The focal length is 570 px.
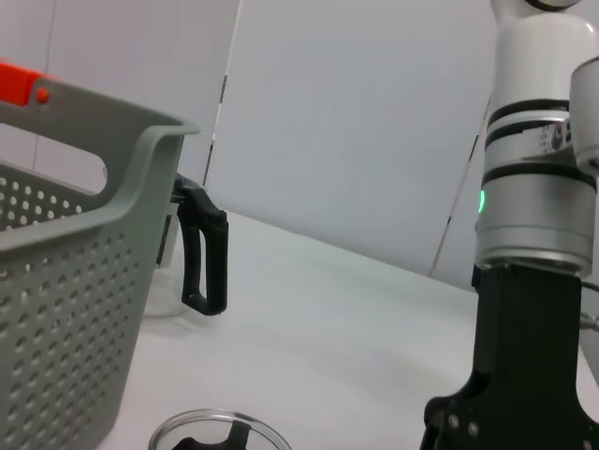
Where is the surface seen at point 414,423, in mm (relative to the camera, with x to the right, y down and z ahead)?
(93, 149, 442)

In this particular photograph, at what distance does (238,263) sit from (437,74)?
0.393m

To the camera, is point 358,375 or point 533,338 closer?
point 533,338

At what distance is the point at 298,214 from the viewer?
89.5 centimetres

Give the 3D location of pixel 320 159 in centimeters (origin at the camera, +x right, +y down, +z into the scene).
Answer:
(4.1, -10.5, 86.7)

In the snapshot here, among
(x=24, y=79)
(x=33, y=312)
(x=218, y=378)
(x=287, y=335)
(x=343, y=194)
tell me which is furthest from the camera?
(x=343, y=194)

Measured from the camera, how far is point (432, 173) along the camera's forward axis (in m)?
0.836

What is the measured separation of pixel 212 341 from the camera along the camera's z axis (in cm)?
48.4

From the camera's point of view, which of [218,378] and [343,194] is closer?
[218,378]

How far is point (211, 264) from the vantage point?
0.480m

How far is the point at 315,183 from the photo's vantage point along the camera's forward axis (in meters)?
0.878

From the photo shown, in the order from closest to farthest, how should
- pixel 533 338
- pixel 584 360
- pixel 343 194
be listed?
1. pixel 533 338
2. pixel 584 360
3. pixel 343 194

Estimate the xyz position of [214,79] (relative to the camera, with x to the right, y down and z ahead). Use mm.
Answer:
(-118, -225, 859)

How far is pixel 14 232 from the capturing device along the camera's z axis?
0.196 m

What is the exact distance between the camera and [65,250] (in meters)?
0.228

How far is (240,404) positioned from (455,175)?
541 mm

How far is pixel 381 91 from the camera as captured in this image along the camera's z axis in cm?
82.6

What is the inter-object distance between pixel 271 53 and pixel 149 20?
221 mm

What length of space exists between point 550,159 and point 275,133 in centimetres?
60.2

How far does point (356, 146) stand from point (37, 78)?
55.6 cm

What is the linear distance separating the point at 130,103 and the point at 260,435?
22.5 centimetres

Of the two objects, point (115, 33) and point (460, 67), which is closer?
point (115, 33)

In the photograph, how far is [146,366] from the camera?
1.389 feet
